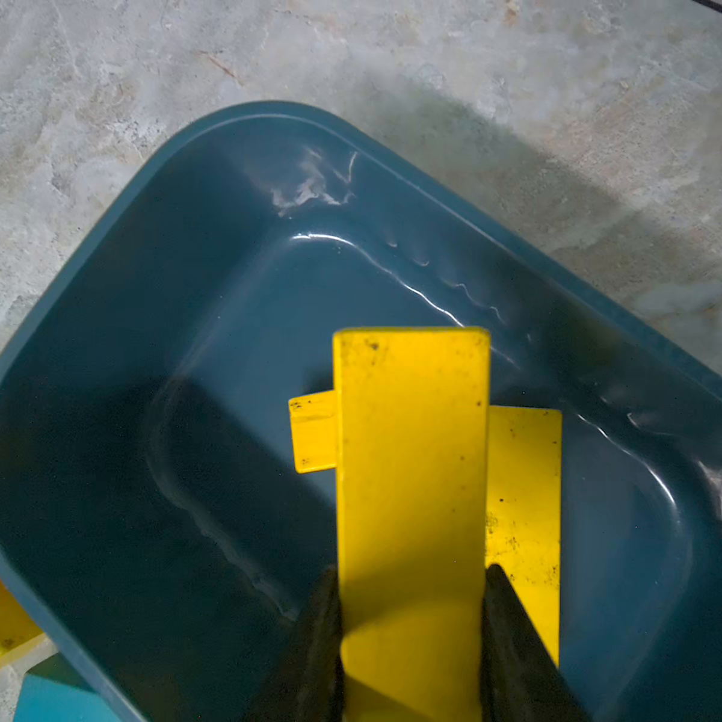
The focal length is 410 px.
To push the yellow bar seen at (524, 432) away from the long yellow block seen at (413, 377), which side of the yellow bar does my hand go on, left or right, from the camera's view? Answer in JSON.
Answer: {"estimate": "left"}
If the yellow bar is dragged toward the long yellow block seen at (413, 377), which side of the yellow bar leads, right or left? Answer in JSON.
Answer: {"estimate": "left"}
